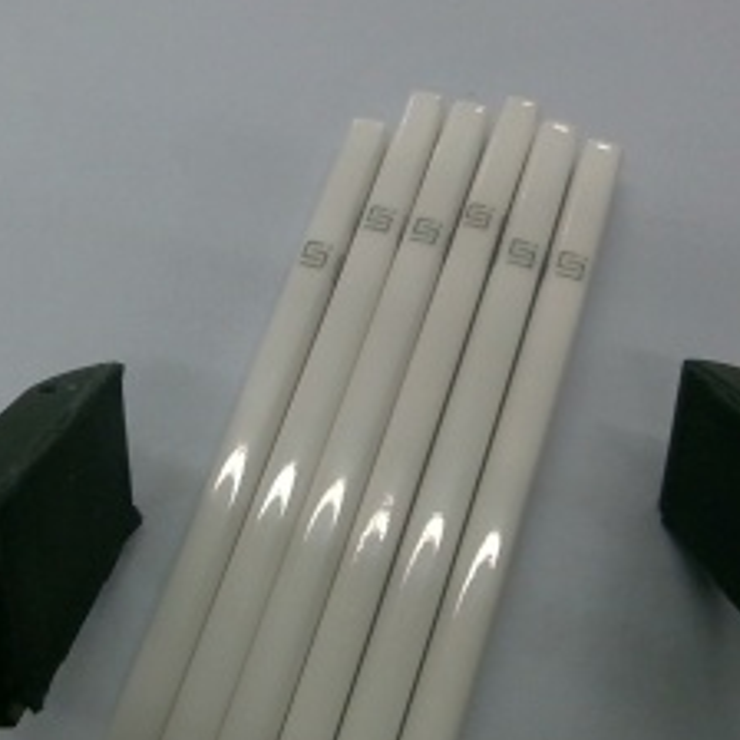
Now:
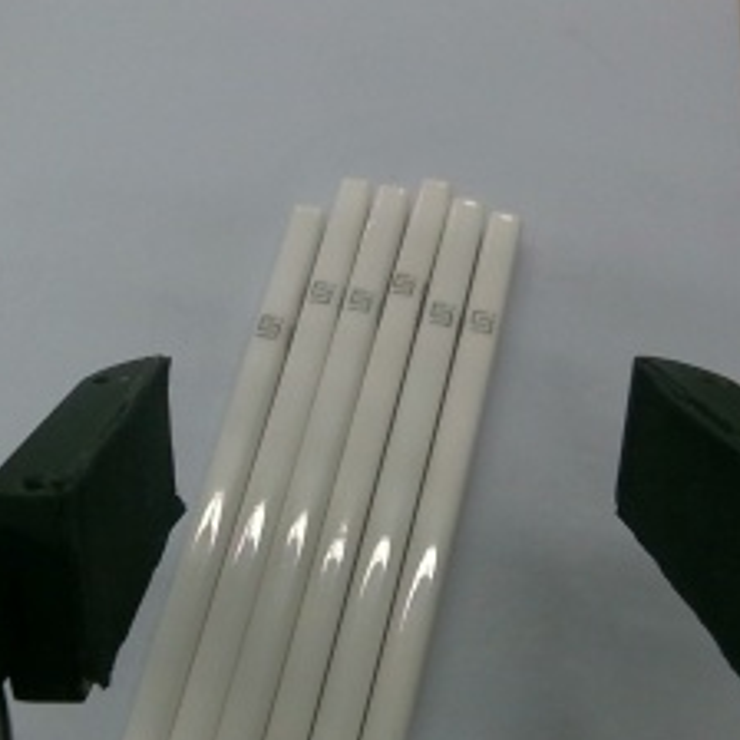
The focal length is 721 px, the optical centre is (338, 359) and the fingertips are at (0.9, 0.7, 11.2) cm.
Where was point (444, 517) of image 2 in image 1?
[513, 492]
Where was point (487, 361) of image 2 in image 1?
[574, 311]
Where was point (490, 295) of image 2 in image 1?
[581, 235]
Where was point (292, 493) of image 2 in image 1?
[329, 453]
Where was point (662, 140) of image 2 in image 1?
out of view
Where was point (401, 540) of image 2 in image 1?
[458, 516]
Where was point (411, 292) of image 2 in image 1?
[486, 225]
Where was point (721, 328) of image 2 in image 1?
out of view
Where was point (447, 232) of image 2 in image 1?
[532, 160]
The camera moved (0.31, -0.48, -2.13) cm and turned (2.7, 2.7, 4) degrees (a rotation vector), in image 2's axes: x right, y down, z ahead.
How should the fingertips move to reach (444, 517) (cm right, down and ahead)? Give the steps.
In image 1: (513, 492)
Lens distortion: small
Without the rotation = (513, 492) rotated by (-2.7, -2.7, -4) degrees = (489, 514)
Shift in x = 489 - 444 = 45 px
Pixels from centre = 489 - 338 = 151 px
Depth = (focal length * move right - pixels from centre * move ahead) / shift = (721 * 0.31 - 151 * (-2.13)) / 45 = (223.51 - (-321.63)) / 45 = 545.14 / 45 = 12.1 cm
Right of the camera = (x - centre x) * depth / focal length = (444 - 338) * 12.1 / 721 = 1.8 cm
Down from the camera = (y - centre y) * depth / focal length = (517 - 359) * 12.1 / 721 = 2.7 cm
From the fingertips = (right, down, depth) - fingertips = (1.8, 2.7, 12.1) - (0.9, 0.7, 11.2) = (0.9, 2.0, 0.9) cm
If I closed now, would that point be between the fingertips? no
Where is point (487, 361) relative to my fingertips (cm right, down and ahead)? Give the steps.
In image 1: (574, 311)
Lens distortion: small
Without the rotation = (574, 311) rotated by (-2.7, -2.7, -4) degrees = (534, 331)
Shift in x = 534 - 487 = 47 px
Pixels from centre = 534 - 338 = 196 px
Depth = (focal length * move right - pixels from centre * move ahead) / shift = (721 * 0.31 - 196 * (-2.13)) / 47 = (223.51 - (-417.48)) / 47 = 640.99 / 47 = 13.6 cm
Right of the camera = (x - centre x) * depth / focal length = (487 - 338) * 13.6 / 721 = 2.8 cm
Down from the camera = (y - centre y) * depth / focal length = (361 - 359) * 13.6 / 721 = 0.0 cm
From the fingertips = (right, down, depth) - fingertips = (2.8, 0.0, 13.6) - (0.9, 0.7, 11.2) = (1.9, -0.7, 2.4) cm
If I closed now, would that point be between the fingertips? no
